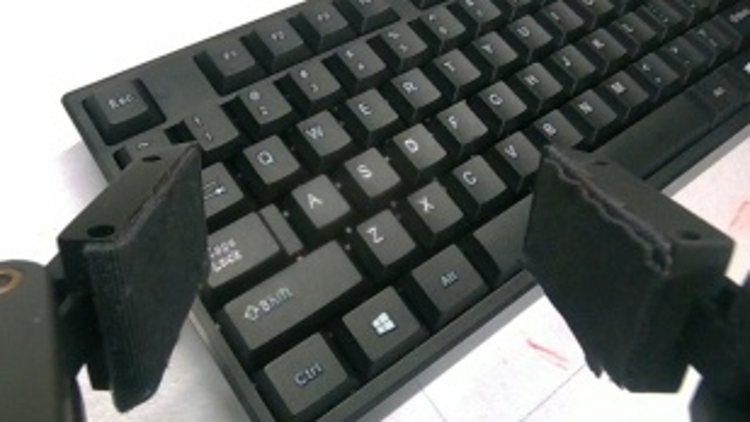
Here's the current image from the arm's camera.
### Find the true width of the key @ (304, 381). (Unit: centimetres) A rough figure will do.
approximately 2 cm

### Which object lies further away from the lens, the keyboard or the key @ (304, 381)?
the keyboard

